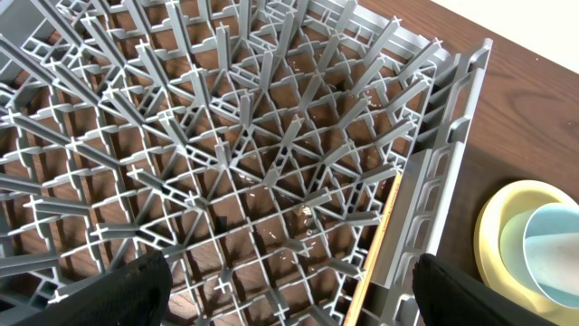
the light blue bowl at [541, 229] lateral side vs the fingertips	Right.
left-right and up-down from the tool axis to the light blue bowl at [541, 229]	Right by 0.317 m / down by 0.165 m.
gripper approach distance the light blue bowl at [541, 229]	0.224 m.
